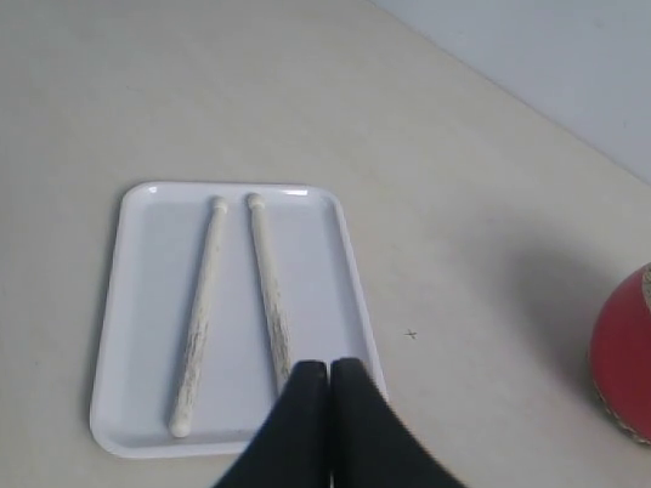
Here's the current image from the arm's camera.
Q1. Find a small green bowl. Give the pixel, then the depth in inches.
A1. I can't spot any small green bowl.

